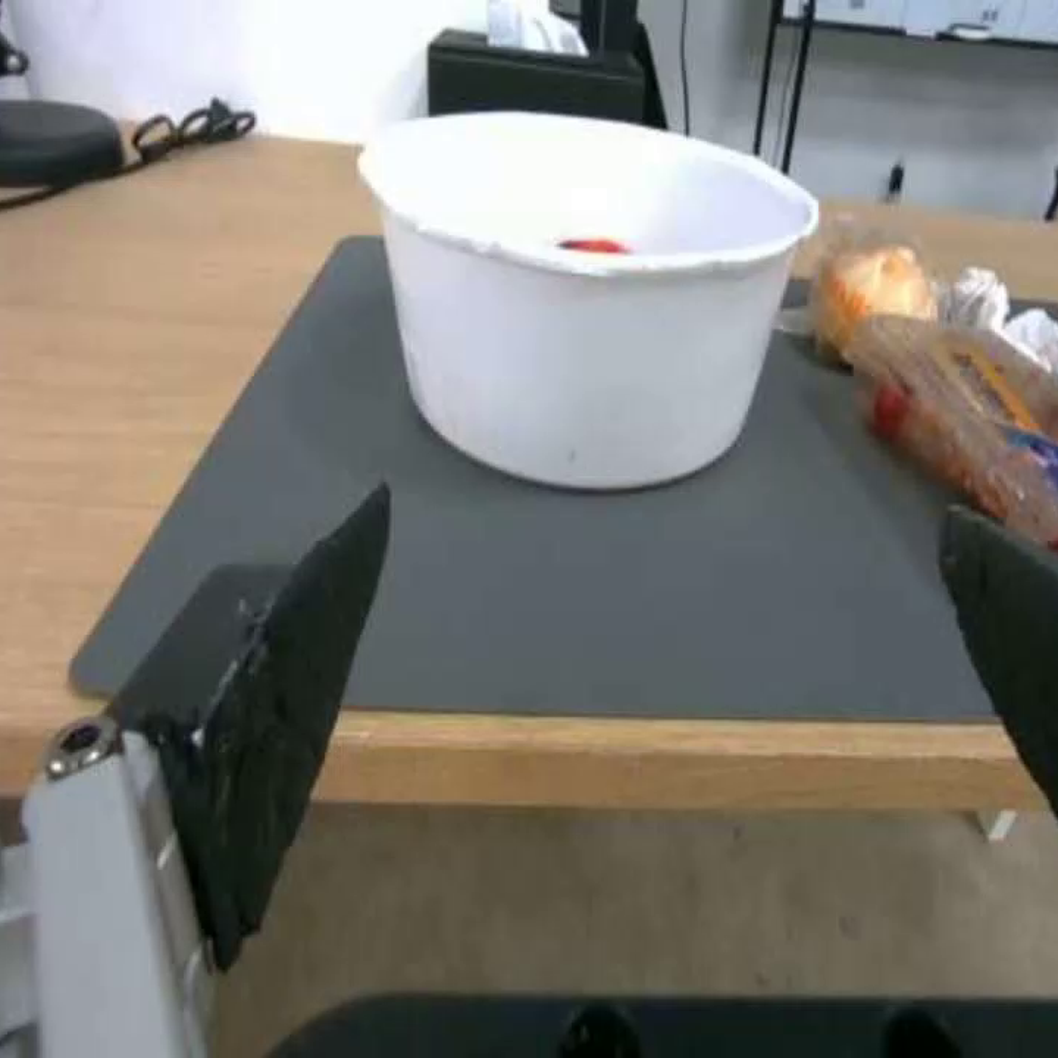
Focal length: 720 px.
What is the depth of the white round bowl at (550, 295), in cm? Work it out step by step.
Actual size ≈ 18.2 cm
Edges: (390, 260), (767, 344)
Apparent size = sqrt((767 - 390)^2 + (344 - 260)^2) = 386 px
Depth = focal length * actual size / apparent size = 720 * 18.2 / 386 = 33.9 cm
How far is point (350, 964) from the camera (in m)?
1.06
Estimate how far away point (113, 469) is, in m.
0.33
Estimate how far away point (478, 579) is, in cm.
30.5
